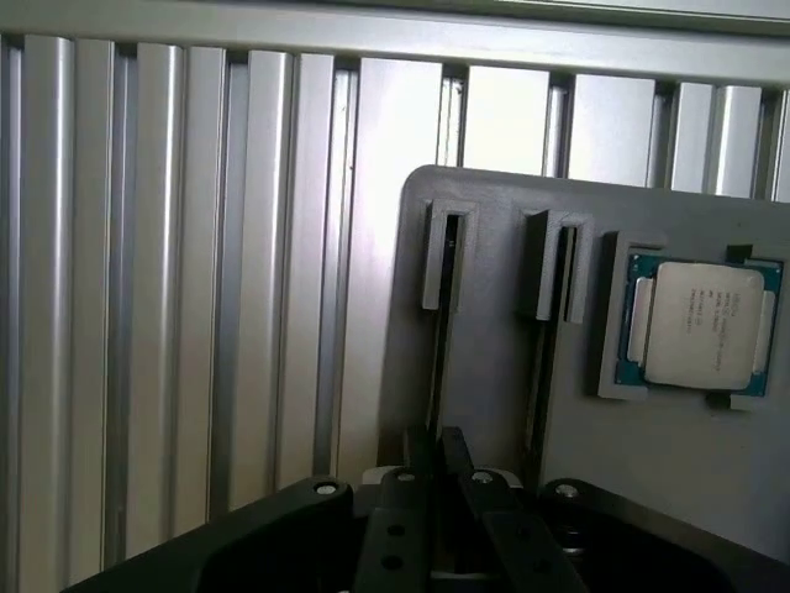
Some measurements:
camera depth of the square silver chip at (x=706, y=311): 160 millimetres
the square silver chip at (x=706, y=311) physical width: 37 millimetres
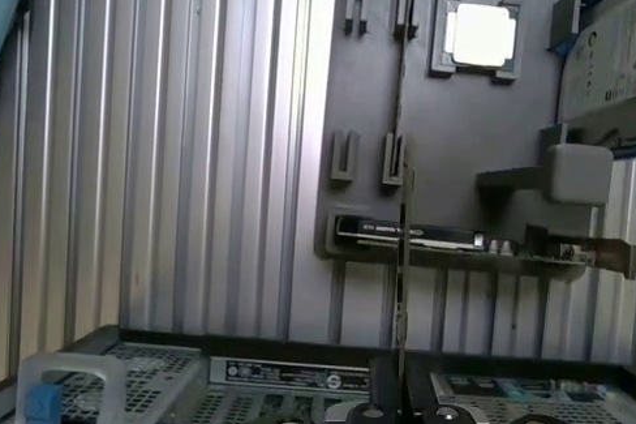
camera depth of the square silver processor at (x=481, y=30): 360 millimetres
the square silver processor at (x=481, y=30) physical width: 50 millimetres
